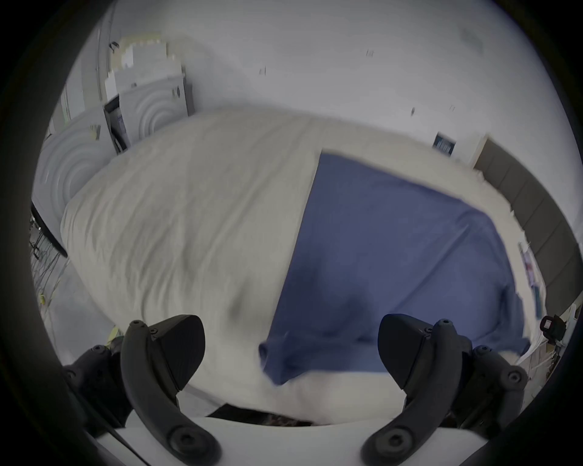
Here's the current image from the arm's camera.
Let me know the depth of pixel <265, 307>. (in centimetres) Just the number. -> 18.5
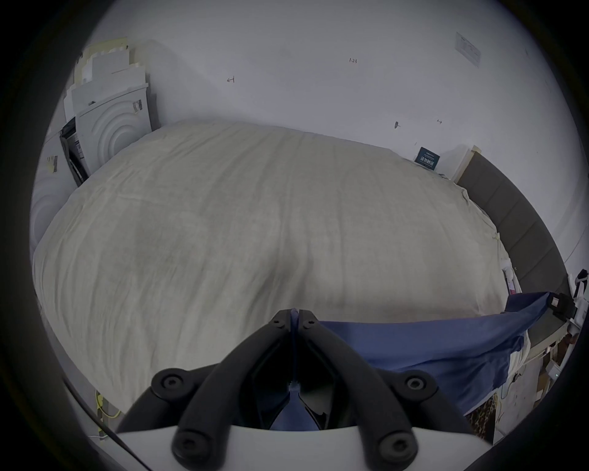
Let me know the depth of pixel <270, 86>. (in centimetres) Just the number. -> 70.5
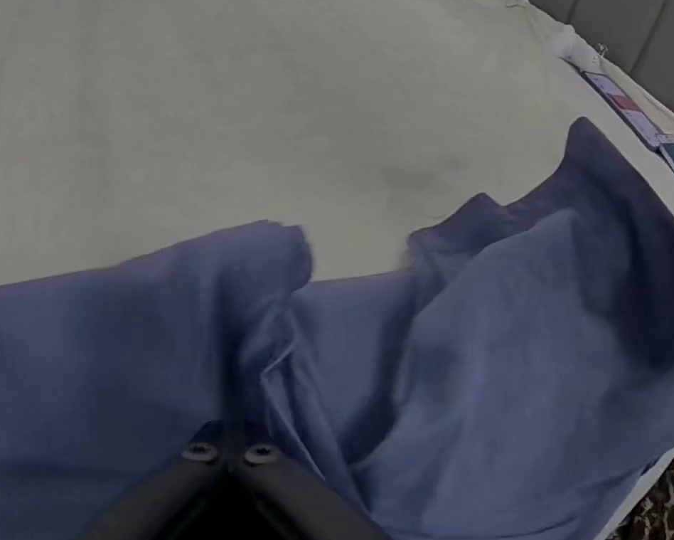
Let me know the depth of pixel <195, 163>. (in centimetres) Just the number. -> 18.3
